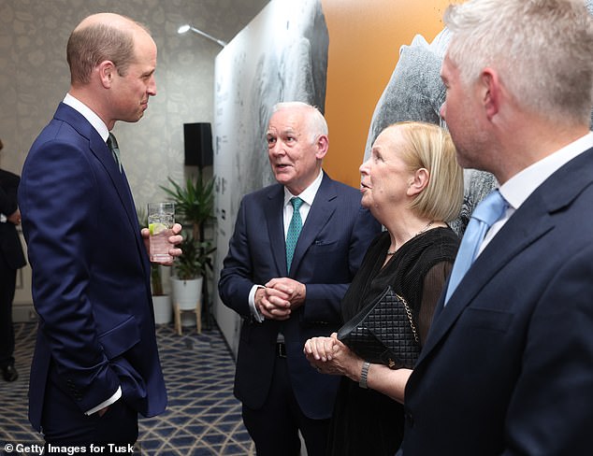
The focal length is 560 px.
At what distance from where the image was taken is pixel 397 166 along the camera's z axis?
61.2 inches

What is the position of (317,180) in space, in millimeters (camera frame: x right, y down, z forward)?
(86, -194, 2299)

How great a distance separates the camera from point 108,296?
1662mm

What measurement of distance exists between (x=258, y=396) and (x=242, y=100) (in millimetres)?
3117

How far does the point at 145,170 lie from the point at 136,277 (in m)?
5.05

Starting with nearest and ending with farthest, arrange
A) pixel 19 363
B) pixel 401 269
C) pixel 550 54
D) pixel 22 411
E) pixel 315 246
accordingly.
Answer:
1. pixel 550 54
2. pixel 401 269
3. pixel 315 246
4. pixel 22 411
5. pixel 19 363

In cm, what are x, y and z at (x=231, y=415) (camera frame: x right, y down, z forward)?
(-44, 128, 384)

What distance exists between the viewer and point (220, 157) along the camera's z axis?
5.95m

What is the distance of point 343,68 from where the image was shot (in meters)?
2.56

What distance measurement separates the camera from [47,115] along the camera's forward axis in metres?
6.20

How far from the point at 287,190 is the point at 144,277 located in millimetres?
760

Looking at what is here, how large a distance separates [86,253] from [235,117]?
3607mm

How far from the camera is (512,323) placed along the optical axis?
31.4 inches

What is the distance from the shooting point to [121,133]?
644cm

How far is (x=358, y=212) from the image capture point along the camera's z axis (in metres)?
2.15

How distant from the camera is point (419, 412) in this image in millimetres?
977

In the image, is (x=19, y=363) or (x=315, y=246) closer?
(x=315, y=246)

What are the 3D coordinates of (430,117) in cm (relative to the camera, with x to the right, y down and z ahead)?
(42, -35, 176)

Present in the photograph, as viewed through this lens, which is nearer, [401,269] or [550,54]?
[550,54]

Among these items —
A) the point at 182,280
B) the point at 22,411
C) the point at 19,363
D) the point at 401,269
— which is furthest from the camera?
the point at 182,280

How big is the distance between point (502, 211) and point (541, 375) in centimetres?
32

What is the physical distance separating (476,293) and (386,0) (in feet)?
5.05

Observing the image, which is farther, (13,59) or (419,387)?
(13,59)
